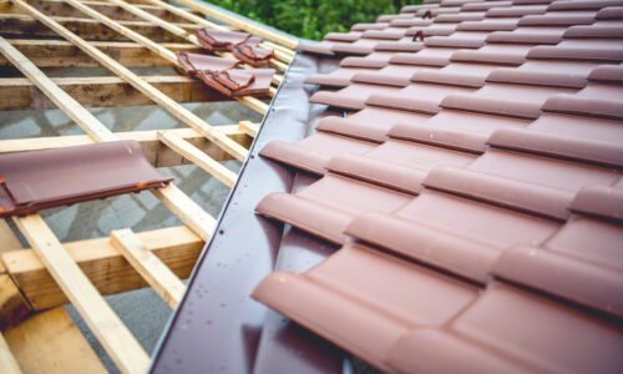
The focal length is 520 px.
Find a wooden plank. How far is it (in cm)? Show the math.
Location: (148, 266)
Opposite edges: (115, 231), (181, 299)
Apparent size = √((181 - 115)² + (299 - 231)²) = 95 px
Physical size ≈ 34.0 cm
Depth = focal length · physical size / apparent size = 520 · 34.0 / 95 = 186.1 cm
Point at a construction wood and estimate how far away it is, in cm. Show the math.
Location: (198, 157)
Opposite edges: (158, 132), (234, 182)
Apparent size = √((234 - 158)² + (182 - 132)²) = 91 px
Physical size ≈ 44.4 cm
Depth = focal length · physical size / apparent size = 520 · 44.4 / 91 = 253.7 cm
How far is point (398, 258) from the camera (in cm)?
163.6
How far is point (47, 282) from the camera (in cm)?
186.5
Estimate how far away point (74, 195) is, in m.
2.097
